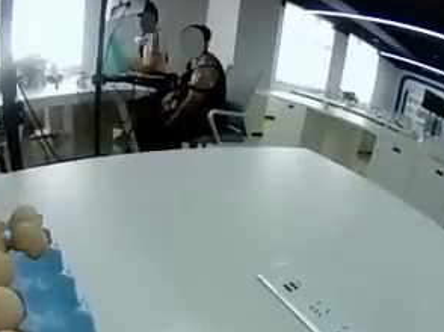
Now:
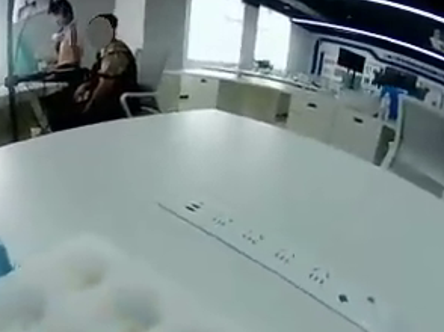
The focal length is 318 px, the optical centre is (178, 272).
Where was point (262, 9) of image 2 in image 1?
[351, 38]
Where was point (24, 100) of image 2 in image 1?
[111, 99]
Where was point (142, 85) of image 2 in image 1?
[231, 103]
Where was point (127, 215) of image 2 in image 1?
[223, 285]
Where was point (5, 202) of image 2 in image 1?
[89, 238]
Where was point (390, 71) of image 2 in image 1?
out of view
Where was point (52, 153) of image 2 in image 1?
[141, 180]
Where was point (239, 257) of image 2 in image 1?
out of view
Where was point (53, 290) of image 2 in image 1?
out of view
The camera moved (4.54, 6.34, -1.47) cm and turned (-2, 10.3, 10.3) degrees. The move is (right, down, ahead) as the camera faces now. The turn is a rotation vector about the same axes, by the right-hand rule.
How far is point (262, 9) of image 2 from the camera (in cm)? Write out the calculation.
Match in image 1: (351, 38)
Lens distortion: too large to triangulate
Depth ≈ 469.8 cm
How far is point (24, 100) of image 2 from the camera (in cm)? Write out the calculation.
Match in image 1: (111, 99)
Lens distortion: too large to triangulate
Depth ≈ 161.1 cm
